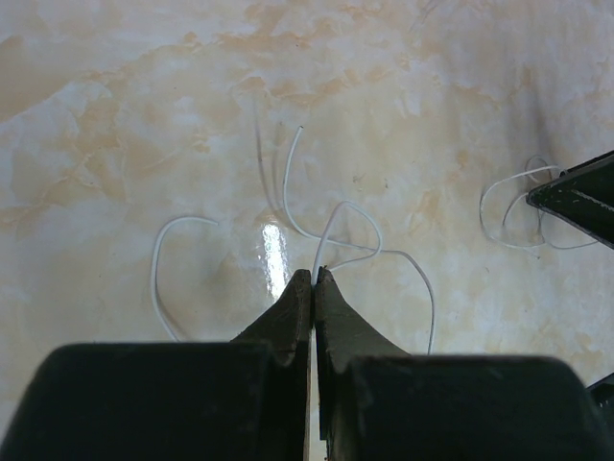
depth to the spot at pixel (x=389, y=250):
233 mm
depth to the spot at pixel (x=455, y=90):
268 mm
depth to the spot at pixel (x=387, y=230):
233 mm
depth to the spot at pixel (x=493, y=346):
276 mm
